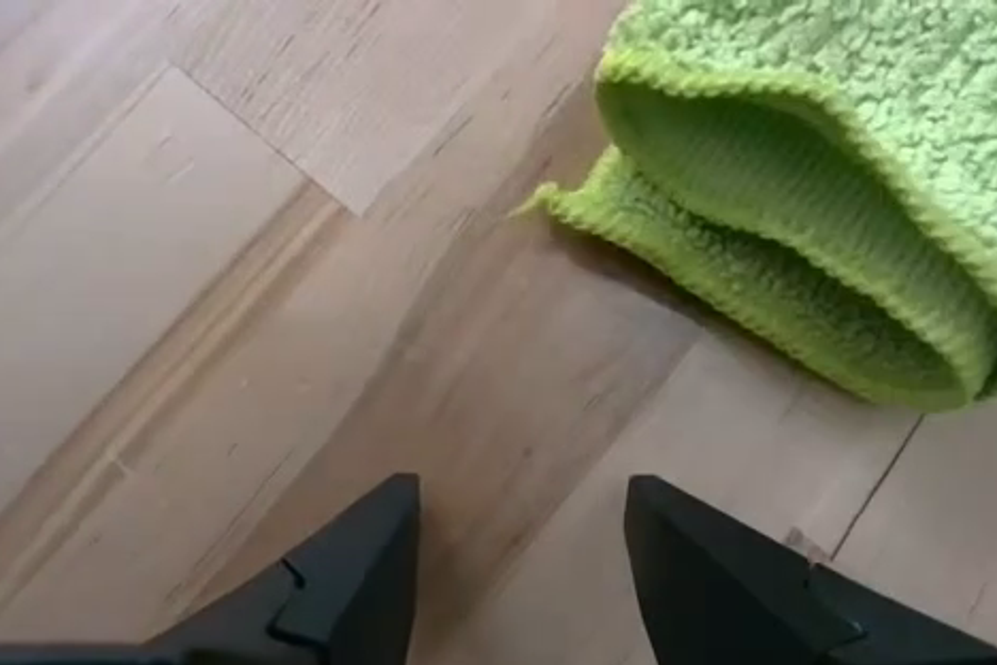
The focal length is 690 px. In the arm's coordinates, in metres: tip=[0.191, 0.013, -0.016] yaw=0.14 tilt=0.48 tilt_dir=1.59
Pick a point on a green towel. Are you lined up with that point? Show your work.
Green towel: at (919, 160)
Spot straight below the gripper: (534, 510)
Gap right in the picture ≈ 0.050 m
Gap up in the picture ≈ 0.048 m
Picture right, in the arm's axes = (cos(yaw), sin(yaw)) = (cos(0.14), sin(0.14)) = (0.990, 0.140)
Picture up, in the arm's axes = (-sin(yaw), cos(yaw)) = (-0.140, 0.990)
Move = gap right * picture right + gap up * picture up = 0.050 * (0.990, 0.140) + 0.048 * (-0.140, 0.990) = (0.043, 0.055) m
New position = tip + move = (0.191, 0.013) + (0.043, 0.055) = (0.234, 0.068) m
Length of the move = sqrt(0.043^2 + 0.055^2) = 0.070 m
Lined up (within 0.02 m)? 0.070 >= 0.02, so no
